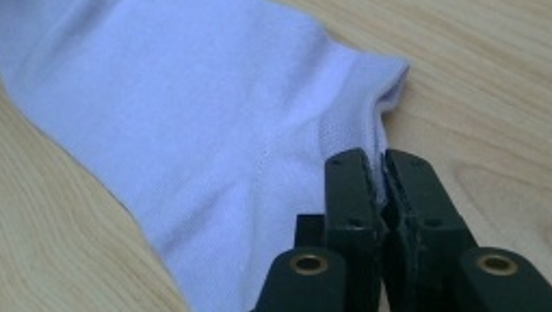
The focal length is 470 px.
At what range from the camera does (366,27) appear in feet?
0.534

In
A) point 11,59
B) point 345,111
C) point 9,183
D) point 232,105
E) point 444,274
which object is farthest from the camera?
point 11,59

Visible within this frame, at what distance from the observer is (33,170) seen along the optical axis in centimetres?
16.8

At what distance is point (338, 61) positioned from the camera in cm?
14.3

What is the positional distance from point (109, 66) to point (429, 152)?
116mm

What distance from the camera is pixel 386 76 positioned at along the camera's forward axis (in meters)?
0.128

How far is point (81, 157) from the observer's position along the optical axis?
0.162 m

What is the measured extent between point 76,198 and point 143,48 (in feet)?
0.185

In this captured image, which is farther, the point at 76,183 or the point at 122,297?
the point at 76,183

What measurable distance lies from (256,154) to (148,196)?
34 millimetres

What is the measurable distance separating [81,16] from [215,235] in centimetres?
11.1

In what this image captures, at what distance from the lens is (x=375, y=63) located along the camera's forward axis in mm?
136

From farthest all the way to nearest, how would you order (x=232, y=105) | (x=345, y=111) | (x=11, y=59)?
(x=11, y=59) > (x=232, y=105) > (x=345, y=111)

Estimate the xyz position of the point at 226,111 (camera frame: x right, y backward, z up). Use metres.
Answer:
(-0.014, -0.144, 0.013)

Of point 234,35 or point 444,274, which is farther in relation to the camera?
point 234,35

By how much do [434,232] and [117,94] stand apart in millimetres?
130

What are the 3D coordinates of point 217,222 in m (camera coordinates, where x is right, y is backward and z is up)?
(-0.014, -0.120, -0.017)

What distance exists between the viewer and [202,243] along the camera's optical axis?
0.389 feet

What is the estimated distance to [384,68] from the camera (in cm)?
13.3

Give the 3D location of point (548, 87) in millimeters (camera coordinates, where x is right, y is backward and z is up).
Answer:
(83, -134, 21)

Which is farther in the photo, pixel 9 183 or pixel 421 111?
pixel 9 183

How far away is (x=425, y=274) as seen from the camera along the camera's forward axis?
7.2 cm

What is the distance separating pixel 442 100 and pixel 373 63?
2.6cm
